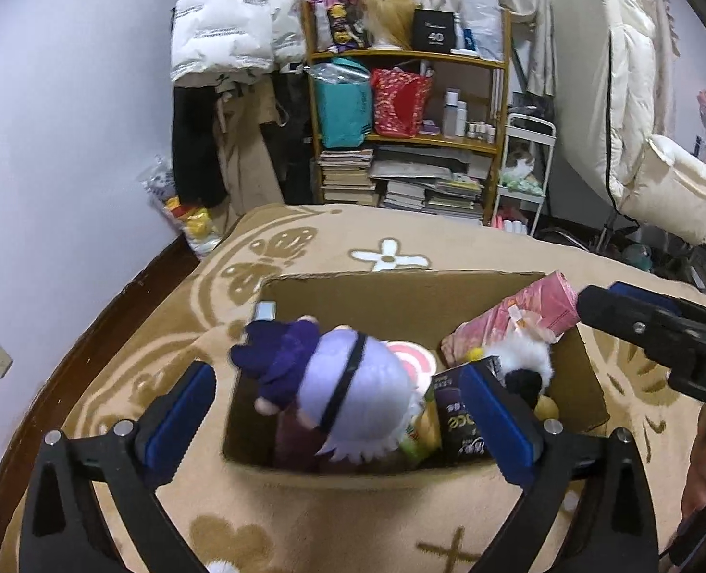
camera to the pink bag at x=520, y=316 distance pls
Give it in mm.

approx. 199 mm

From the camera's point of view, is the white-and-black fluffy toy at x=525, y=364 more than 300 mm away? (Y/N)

N

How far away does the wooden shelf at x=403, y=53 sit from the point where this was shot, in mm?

approx. 745 mm

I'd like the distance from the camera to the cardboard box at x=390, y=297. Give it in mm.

approx. 237 mm

